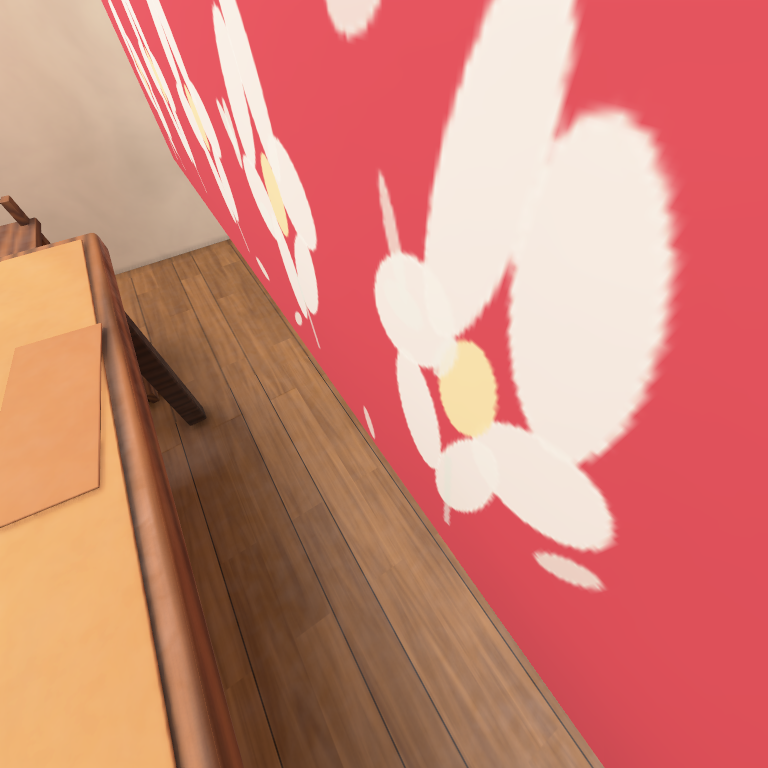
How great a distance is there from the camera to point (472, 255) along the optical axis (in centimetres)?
14.6

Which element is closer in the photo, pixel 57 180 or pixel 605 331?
pixel 605 331

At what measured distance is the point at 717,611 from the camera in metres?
0.12

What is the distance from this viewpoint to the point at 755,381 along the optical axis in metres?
0.08

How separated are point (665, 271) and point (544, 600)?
0.792 ft

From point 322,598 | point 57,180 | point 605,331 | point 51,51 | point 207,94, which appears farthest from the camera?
point 57,180

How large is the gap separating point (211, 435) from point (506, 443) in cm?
136.7

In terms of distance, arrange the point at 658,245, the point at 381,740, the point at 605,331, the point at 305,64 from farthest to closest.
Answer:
the point at 381,740
the point at 305,64
the point at 605,331
the point at 658,245

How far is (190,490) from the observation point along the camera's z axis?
119.0cm

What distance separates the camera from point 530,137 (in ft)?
0.34

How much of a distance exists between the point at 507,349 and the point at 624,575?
11.8 centimetres

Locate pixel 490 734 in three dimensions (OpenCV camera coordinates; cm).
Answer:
(25.4, 83.7, 80.6)

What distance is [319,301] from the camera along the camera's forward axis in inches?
15.39

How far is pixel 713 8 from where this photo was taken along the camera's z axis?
6.3 centimetres

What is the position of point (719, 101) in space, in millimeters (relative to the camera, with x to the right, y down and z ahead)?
(67, -57, 68)

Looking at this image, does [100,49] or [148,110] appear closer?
[100,49]

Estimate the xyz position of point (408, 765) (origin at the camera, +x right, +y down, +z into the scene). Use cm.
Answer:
(5.7, 88.1, 77.9)

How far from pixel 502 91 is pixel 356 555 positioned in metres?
1.14

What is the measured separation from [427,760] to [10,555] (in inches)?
37.19

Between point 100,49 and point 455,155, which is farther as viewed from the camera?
point 100,49

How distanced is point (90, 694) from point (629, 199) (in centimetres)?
53.9

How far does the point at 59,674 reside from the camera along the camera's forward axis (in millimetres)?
331

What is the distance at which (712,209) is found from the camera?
75 mm
